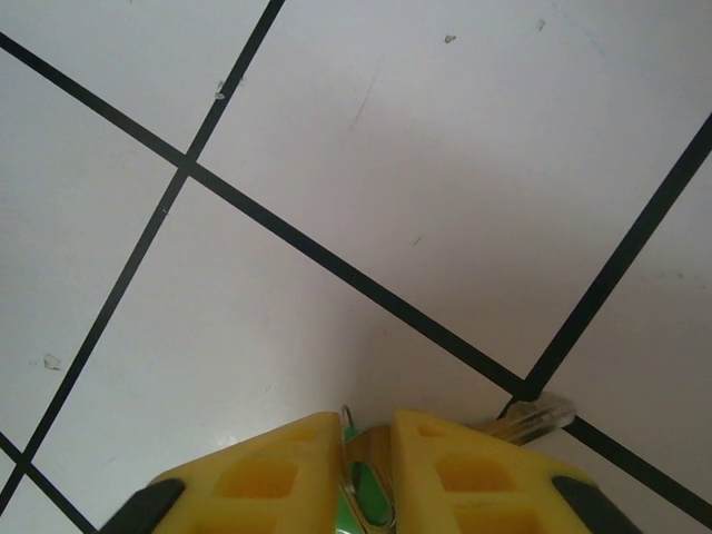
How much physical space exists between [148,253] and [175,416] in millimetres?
44

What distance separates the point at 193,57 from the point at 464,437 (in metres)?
0.114

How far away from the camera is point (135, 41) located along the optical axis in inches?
4.79

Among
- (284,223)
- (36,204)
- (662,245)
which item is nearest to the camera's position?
(662,245)

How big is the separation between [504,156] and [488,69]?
0.020 meters

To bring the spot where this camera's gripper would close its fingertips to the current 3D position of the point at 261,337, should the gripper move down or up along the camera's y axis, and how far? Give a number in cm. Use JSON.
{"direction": "up", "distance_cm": 1.8}

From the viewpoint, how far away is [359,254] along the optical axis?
103 mm

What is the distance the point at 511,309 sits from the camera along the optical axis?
0.093m

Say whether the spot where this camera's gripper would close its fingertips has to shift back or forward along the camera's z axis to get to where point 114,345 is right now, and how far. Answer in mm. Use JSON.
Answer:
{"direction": "forward", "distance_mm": 28}

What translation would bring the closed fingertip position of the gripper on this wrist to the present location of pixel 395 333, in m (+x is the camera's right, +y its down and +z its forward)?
(0.007, -0.020, 0.007)

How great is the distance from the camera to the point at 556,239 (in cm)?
9.1

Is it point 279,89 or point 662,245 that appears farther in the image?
point 279,89

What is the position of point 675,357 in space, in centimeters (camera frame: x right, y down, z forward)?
(6.2, 1.7, 8.5)

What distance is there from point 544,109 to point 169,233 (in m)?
0.096

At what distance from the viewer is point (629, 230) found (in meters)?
0.088

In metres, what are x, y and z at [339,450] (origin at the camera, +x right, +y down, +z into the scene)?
(-0.003, 0.037, 0.092)

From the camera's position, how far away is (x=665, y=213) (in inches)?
3.39

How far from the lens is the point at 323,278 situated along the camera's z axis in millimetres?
105

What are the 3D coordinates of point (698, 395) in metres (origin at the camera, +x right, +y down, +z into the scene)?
(0.066, 0.024, 0.084)

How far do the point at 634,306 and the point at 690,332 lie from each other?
11 millimetres

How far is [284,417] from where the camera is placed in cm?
10.7

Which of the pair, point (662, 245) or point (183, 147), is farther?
point (183, 147)

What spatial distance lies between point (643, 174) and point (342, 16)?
0.250 ft

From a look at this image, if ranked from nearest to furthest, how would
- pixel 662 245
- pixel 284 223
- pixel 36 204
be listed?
pixel 662 245, pixel 284 223, pixel 36 204

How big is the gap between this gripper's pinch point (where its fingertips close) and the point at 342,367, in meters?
0.016

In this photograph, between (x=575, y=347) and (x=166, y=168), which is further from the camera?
(x=166, y=168)

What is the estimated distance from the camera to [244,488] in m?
0.073
